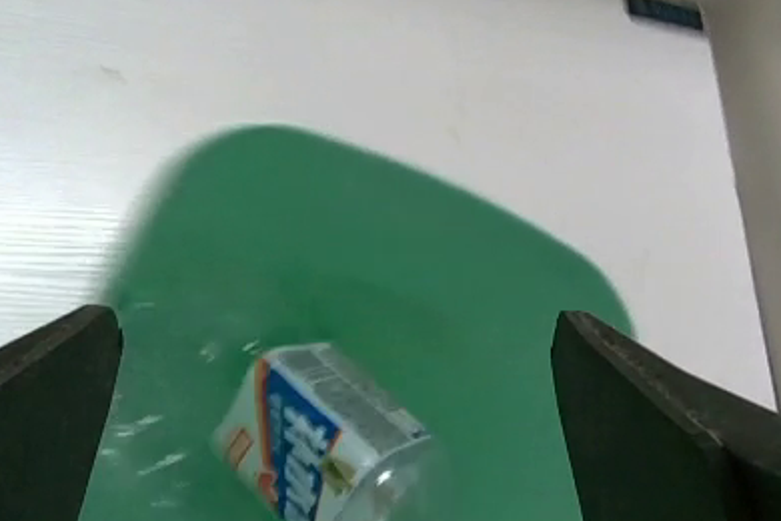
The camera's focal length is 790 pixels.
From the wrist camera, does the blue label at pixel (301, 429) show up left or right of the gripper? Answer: left
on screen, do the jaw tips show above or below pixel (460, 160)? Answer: below
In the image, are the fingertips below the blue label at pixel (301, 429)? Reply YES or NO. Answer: NO
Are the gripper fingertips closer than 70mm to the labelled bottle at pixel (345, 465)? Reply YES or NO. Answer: NO
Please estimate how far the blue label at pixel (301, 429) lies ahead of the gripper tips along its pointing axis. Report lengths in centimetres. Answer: 6.7
